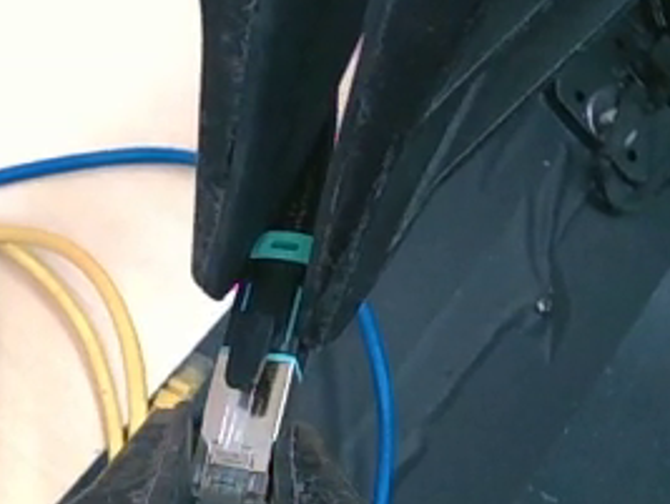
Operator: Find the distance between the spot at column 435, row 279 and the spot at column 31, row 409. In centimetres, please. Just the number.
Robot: 18.4
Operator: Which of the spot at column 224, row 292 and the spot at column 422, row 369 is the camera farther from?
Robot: spot at column 422, row 369
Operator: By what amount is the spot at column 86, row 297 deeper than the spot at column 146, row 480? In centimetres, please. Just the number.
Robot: 26.7
